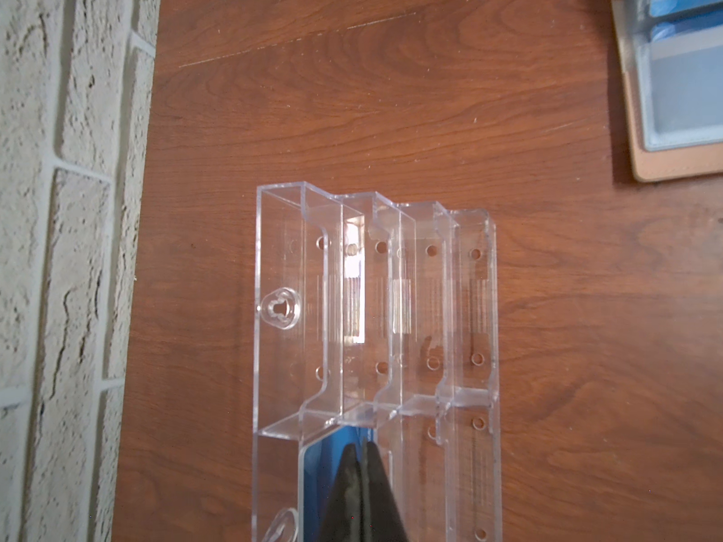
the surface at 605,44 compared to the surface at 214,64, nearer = surface at 605,44
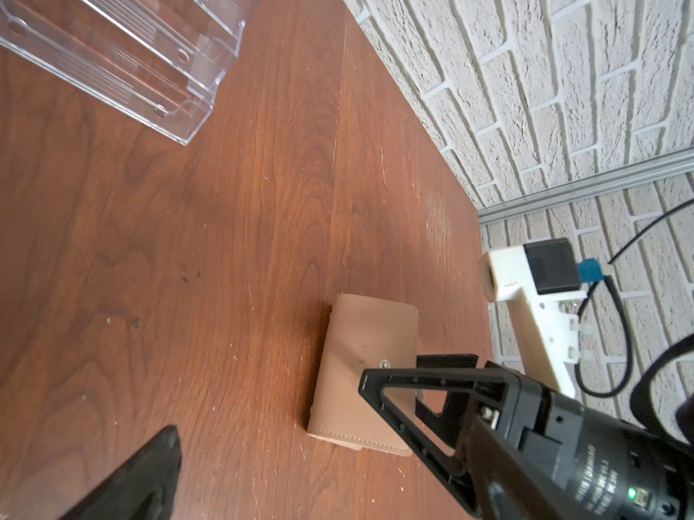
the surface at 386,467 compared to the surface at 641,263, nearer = surface at 386,467
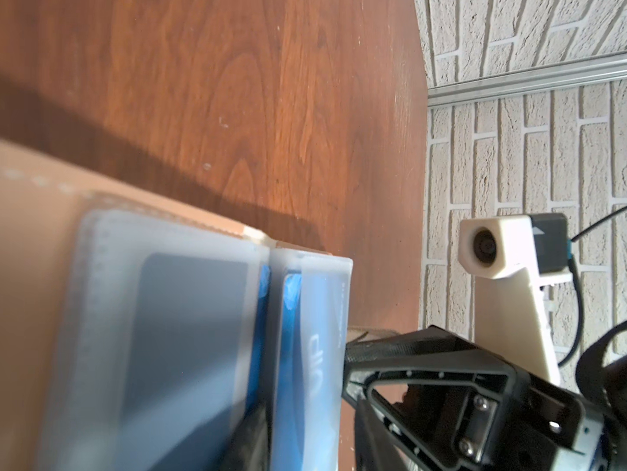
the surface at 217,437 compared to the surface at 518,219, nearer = surface at 217,437
